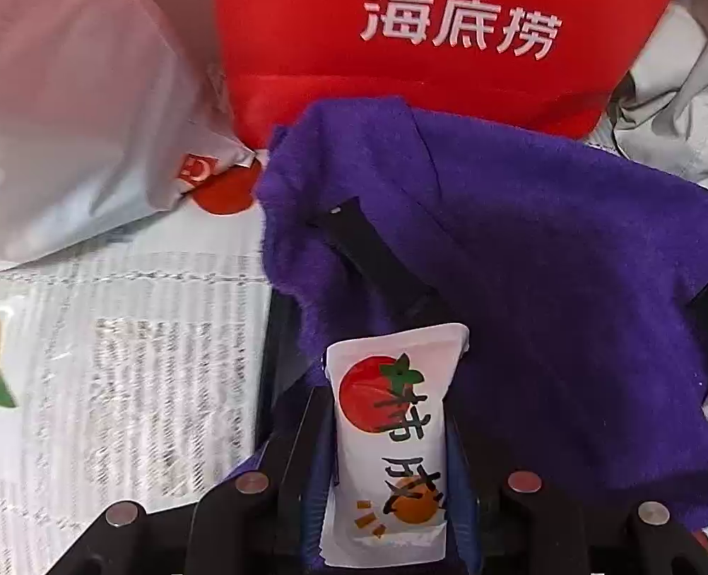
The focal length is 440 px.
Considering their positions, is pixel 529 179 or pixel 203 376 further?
pixel 529 179

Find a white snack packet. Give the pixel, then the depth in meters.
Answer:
(391, 450), 0.104 meters

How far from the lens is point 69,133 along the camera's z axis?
136mm

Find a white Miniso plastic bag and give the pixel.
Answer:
[3,68]

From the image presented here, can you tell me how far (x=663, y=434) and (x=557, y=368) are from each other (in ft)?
0.256

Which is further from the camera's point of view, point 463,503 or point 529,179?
point 529,179

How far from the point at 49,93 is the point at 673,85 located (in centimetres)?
33.0

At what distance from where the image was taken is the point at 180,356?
0.183 meters

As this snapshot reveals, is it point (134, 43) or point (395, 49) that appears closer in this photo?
point (134, 43)

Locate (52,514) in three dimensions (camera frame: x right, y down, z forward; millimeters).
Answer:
(-139, 102, 142)

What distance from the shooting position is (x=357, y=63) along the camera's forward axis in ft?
0.624

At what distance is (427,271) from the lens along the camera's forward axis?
20.2cm

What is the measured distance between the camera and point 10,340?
173 mm

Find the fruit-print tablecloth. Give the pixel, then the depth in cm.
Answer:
(73, 365), 17.4 cm

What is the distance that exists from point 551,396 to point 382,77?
0.174 metres

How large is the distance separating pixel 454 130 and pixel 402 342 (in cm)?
13.8

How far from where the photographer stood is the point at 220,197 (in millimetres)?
221

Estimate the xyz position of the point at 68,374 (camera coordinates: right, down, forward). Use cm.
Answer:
(-13.7, 4.0, 17.2)

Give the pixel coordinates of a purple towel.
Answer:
(568, 309)

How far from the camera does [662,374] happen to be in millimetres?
192

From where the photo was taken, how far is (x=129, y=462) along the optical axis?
0.522 feet
